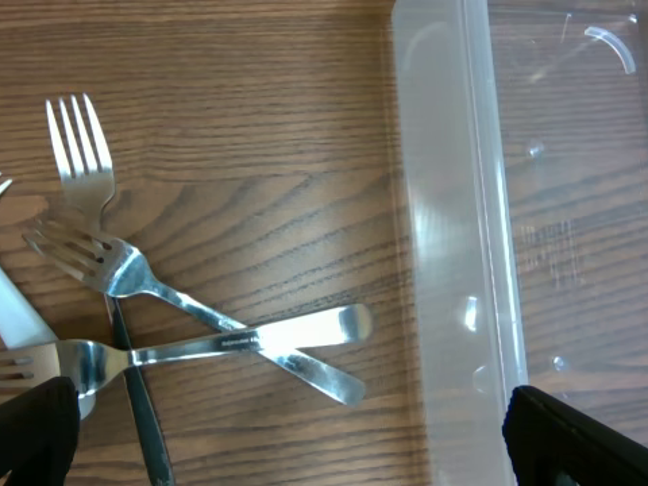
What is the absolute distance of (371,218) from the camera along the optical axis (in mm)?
237

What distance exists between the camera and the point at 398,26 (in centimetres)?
24.6

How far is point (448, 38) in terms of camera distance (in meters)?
0.17

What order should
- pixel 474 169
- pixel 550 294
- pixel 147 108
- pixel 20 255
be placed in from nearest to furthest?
pixel 474 169, pixel 20 255, pixel 147 108, pixel 550 294

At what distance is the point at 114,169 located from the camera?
21.2 cm

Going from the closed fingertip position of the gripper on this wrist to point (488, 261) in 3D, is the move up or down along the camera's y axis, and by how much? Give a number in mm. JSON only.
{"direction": "up", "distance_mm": 28}

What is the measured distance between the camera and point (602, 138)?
272mm

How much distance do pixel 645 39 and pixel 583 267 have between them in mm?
153

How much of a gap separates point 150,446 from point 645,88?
0.35m

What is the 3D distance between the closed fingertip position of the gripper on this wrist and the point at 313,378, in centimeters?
12.9

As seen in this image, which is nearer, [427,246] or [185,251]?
[185,251]

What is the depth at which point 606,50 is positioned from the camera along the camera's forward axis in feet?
0.92

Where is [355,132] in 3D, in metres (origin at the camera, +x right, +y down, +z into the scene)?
(0.017, -0.060, 0.241)

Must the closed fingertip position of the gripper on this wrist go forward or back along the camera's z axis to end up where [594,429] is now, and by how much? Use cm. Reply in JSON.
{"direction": "back", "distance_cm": 2.0}

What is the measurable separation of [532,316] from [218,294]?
172 millimetres

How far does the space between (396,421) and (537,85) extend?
20.9 cm

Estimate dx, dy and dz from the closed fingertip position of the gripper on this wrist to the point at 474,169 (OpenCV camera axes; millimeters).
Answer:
(57, -58, 54)

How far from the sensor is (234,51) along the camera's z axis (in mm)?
232

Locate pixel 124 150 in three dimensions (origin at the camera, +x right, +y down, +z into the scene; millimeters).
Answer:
(-100, -47, 214)

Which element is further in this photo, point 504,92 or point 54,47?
point 504,92

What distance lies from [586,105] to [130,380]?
298 mm

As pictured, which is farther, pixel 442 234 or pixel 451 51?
pixel 442 234

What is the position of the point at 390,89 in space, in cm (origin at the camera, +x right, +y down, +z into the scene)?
(3.7, -8.6, 24.8)

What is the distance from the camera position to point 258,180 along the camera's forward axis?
0.23 meters

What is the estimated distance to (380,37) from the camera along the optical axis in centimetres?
25.0

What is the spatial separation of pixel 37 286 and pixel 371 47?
0.21m

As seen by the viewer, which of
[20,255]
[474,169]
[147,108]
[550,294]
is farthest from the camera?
[550,294]
